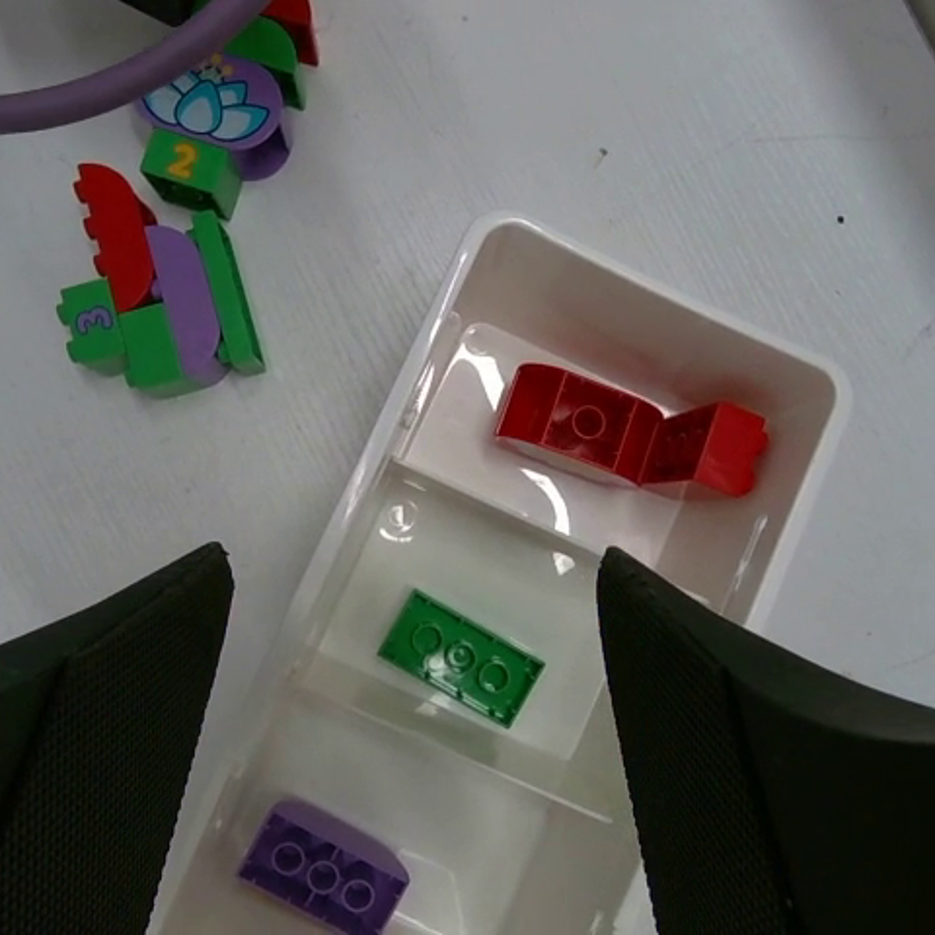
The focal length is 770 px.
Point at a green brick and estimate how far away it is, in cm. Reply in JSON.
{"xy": [435, 643], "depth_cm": 32.3}
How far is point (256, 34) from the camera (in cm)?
31.0
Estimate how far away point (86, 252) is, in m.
0.334
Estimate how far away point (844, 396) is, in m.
0.256
